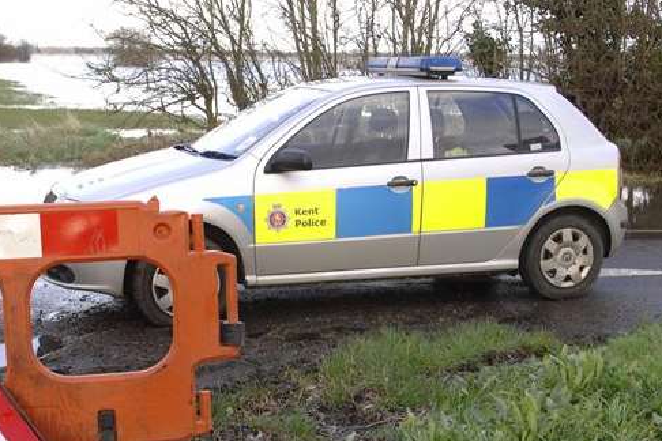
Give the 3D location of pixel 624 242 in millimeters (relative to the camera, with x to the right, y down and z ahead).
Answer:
(2964, 226, 10225)

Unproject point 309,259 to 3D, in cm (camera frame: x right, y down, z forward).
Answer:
(-14, 26, 688)

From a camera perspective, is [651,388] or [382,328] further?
[382,328]

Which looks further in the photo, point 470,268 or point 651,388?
point 470,268

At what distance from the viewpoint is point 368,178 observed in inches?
273

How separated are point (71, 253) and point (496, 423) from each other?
176 centimetres

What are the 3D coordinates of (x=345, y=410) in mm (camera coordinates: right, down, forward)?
(69, 909, 4874)

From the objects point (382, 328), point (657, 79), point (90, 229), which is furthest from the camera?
point (657, 79)

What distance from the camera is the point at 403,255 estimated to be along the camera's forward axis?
7.09 metres

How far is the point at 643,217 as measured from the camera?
38.4 feet

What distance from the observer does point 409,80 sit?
733cm

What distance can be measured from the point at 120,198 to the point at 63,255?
277 cm

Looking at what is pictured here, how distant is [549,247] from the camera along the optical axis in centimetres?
751

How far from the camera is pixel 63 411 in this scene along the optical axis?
3.91 m

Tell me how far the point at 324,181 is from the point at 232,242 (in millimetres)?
735

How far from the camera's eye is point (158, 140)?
14.8 m

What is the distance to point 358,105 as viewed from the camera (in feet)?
23.2

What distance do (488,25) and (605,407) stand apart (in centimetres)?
1073

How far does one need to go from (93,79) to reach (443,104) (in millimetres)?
8007

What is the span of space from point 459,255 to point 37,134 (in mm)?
11332

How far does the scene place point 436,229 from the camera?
7094 mm

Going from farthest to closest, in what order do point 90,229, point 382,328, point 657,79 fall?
point 657,79
point 382,328
point 90,229

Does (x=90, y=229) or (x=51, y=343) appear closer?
(x=90, y=229)
